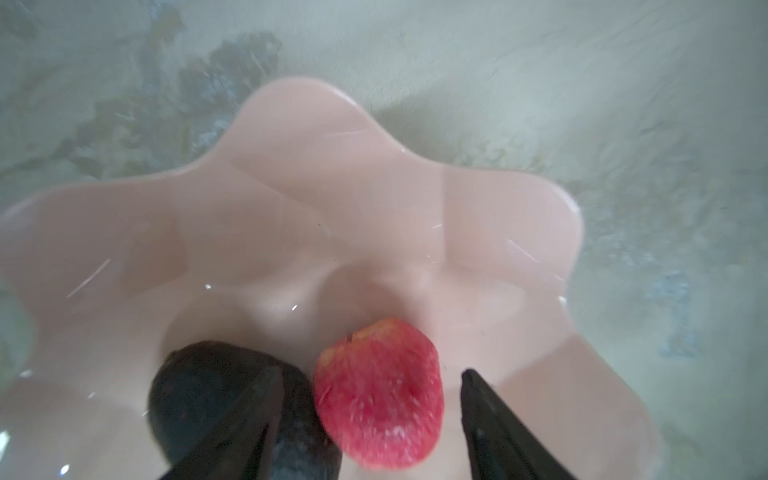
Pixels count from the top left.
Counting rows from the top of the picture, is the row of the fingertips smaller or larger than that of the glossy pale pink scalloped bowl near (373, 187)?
larger
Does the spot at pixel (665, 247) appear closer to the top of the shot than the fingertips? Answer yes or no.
yes
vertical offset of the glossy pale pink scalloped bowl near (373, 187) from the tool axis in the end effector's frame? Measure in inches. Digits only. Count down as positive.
-2
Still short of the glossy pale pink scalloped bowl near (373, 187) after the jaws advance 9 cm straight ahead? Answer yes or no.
no
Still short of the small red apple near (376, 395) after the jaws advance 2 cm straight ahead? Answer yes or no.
no
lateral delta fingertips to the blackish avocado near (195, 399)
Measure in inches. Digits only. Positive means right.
-3
